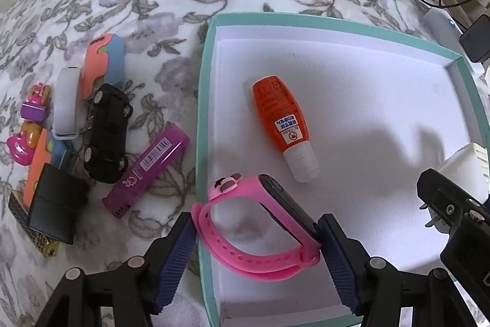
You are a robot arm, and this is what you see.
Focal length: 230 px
Nudge the purple tube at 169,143 a little leftward in the picture: are the orange bottle at 280,115 and the purple tube then further apart or closer together?
=> further apart
Which way, right or left, would the orange bottle at 280,115 travel in the picture if someone kicked it straight away from the black toy car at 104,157?
=> right
